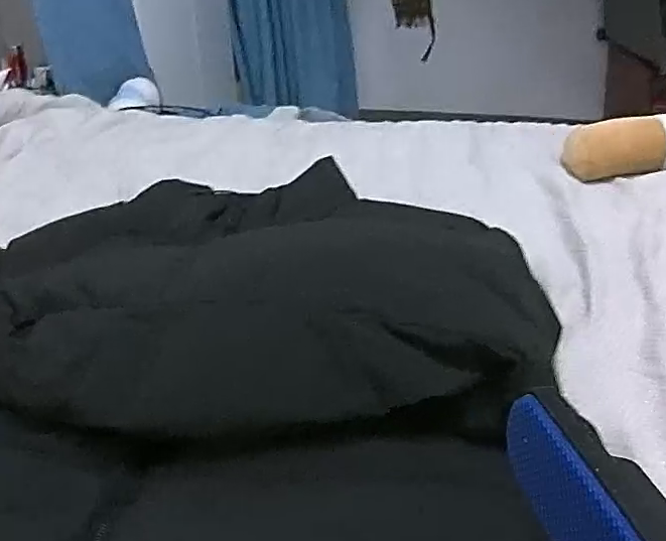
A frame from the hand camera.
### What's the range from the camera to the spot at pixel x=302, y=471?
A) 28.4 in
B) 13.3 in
B

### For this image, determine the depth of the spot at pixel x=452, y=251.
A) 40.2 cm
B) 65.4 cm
A

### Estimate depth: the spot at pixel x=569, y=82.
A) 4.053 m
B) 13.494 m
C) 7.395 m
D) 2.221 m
D

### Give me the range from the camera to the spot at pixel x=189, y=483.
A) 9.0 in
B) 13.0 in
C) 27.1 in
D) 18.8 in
B

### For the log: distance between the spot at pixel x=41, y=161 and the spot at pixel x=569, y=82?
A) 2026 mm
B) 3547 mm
A

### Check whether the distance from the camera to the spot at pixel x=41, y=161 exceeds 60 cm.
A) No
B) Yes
B

